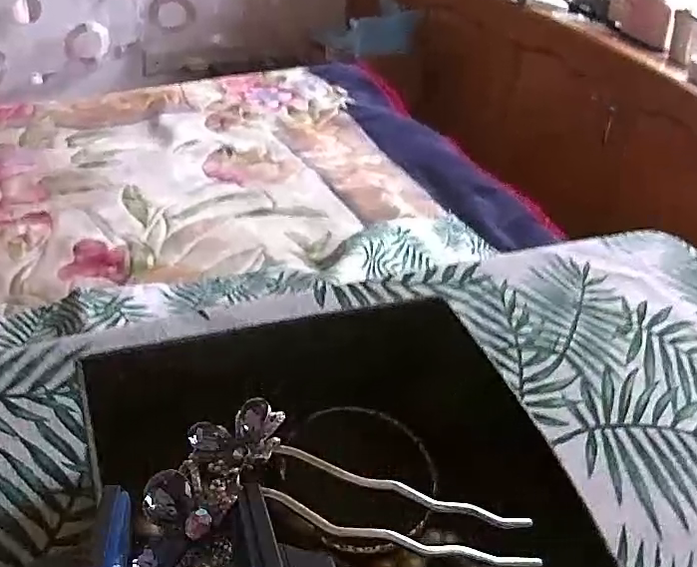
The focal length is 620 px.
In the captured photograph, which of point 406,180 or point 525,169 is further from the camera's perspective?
point 525,169

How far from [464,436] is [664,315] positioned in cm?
21.1

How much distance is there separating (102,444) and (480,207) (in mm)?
902

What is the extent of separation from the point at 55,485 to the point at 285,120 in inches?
41.88

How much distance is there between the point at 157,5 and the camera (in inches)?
69.49

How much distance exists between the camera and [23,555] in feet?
0.544

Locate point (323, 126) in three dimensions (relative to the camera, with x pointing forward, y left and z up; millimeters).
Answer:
(1176, 39, 306)

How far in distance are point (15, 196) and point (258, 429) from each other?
0.886m

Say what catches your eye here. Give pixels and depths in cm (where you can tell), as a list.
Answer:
- box [451,404]: 21.2 cm
- hair comb [200,551]: 11.0 cm
- dark bangle [370,461]

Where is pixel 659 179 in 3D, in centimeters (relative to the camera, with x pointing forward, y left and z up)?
(127.8, -73.3, 24.9)

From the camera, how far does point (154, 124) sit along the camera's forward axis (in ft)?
3.601

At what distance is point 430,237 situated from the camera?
0.876 m

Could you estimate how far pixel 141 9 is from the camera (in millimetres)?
1747

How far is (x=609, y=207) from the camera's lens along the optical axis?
1420 mm

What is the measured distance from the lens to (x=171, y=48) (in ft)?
6.136

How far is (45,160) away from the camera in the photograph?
948mm

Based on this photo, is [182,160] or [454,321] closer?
[454,321]

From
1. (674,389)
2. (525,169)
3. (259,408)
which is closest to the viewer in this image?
(259,408)
